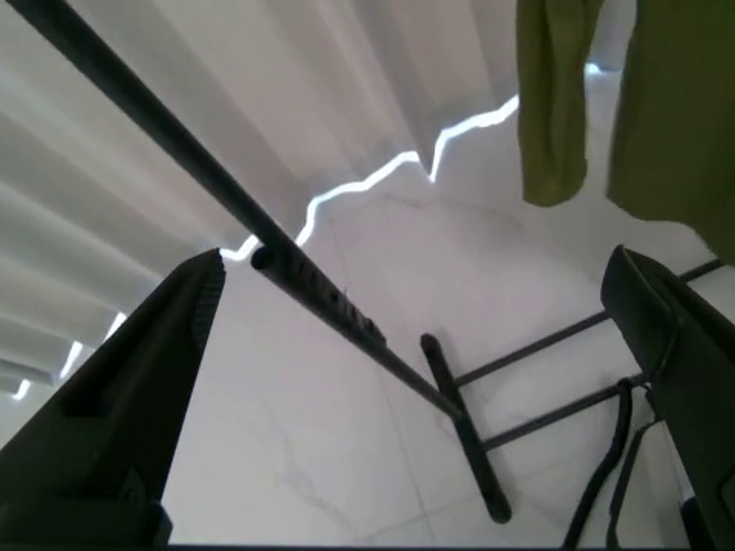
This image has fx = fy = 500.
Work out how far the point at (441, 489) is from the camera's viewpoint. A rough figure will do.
~99 cm
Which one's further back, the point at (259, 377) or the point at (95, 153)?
The point at (259, 377)
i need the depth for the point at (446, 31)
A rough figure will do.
~114 cm
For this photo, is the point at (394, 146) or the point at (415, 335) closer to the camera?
The point at (415, 335)
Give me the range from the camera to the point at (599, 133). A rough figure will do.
~121 cm
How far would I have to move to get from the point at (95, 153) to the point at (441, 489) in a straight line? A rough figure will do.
~103 cm
